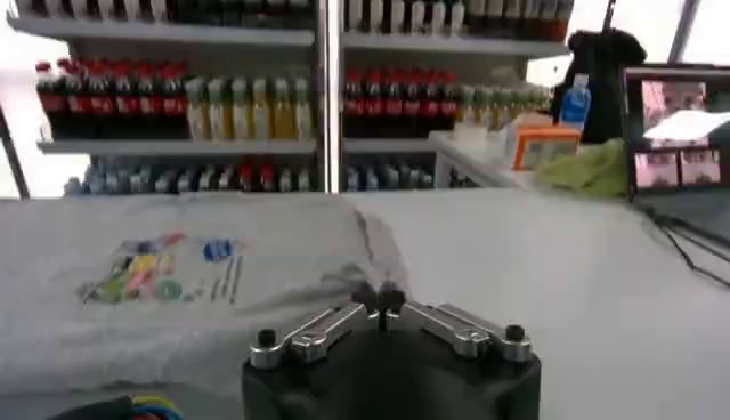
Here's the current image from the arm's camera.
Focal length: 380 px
Depth-wise, which is further back, point (613, 151) or point (556, 245)?
Answer: point (613, 151)
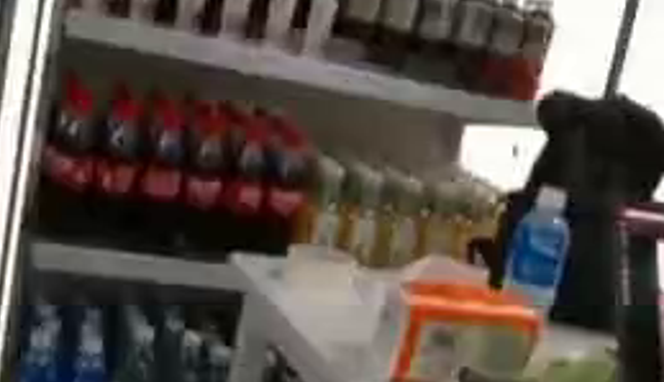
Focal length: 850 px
Depth-wise, which is further back, point (444, 11) or point (1, 301)?
Answer: point (444, 11)
